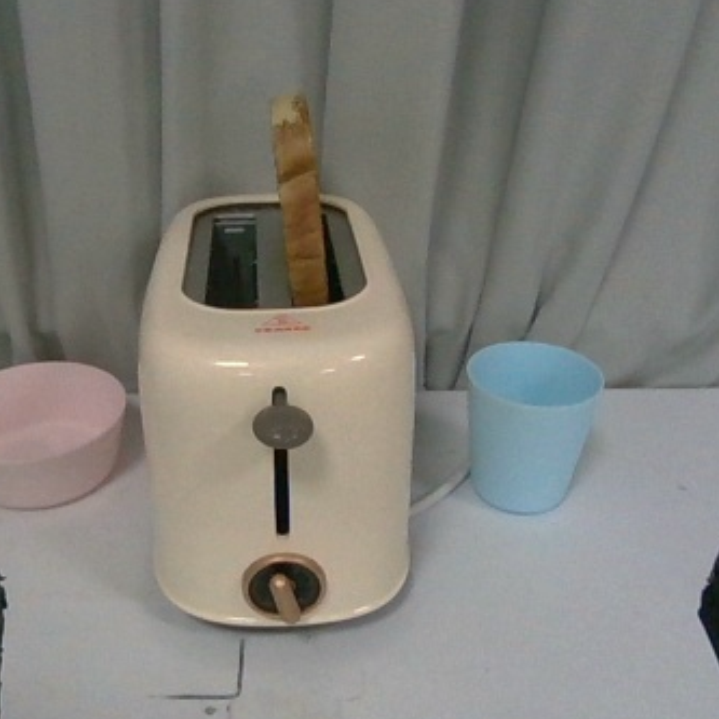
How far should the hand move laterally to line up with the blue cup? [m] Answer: 0.151m right.
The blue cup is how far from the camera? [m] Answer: 0.484m.
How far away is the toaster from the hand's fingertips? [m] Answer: 0.248m.
